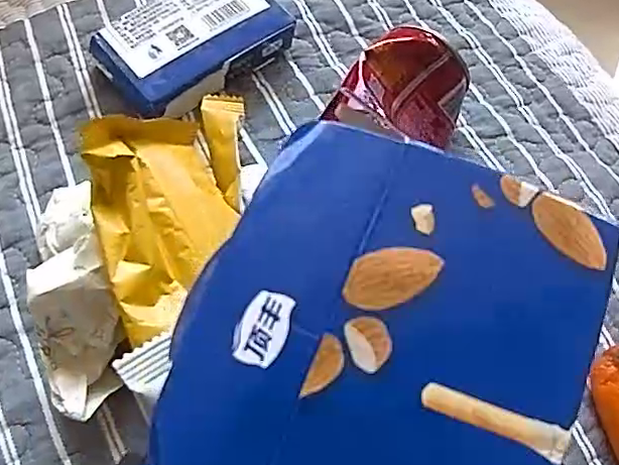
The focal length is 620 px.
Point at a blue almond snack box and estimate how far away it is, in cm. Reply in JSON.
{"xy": [384, 349], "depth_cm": 9.9}
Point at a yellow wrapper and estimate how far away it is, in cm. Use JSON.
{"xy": [160, 212], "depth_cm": 21.7}
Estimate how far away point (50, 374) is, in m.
0.213
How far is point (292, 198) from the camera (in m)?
0.105
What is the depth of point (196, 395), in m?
0.100
